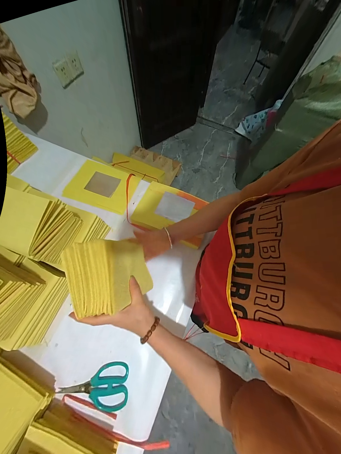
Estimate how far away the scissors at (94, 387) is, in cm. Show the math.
Edges: (59, 394), (122, 361)
True size parallel to the image plane ≈ 16.0 cm
Apparent size = sqrt((122 - 59)^2 + (394 - 361)^2) = 71 px
Focal length ≈ 160 px
Depth = focal length * true size / apparent size = 160 * 16.0 / 71 = 36.1 cm
